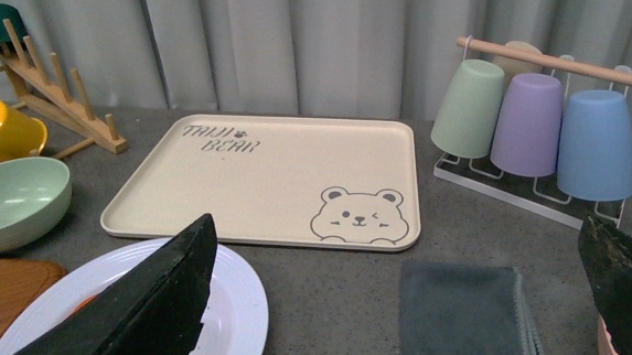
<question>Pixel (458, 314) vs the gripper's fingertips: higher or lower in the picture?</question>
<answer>lower</answer>
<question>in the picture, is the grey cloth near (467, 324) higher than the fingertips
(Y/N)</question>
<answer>N</answer>
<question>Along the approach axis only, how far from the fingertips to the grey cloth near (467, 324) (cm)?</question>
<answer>17.9</answer>
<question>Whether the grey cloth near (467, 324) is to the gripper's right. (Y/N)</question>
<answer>Y</answer>
